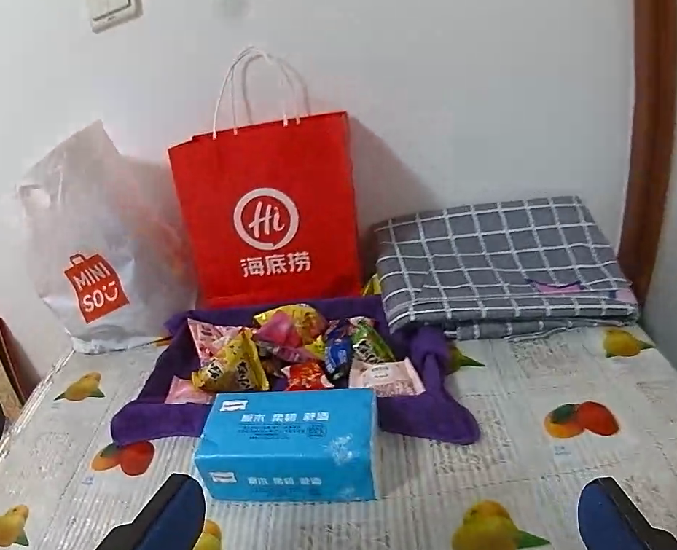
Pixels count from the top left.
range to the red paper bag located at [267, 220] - 57.6 centimetres
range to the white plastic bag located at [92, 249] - 55.1 centimetres
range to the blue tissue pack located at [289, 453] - 33.4 centimetres
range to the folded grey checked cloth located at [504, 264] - 59.9 centimetres
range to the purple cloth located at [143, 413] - 44.1 centimetres
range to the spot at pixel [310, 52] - 58.2 centimetres
